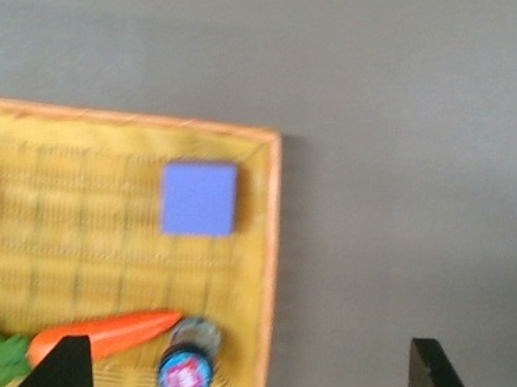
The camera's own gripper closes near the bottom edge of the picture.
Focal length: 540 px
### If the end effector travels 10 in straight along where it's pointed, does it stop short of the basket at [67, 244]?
yes

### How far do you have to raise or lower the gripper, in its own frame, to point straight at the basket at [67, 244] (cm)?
4.6 cm down

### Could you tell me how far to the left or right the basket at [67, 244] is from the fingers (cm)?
20.3 cm to the left

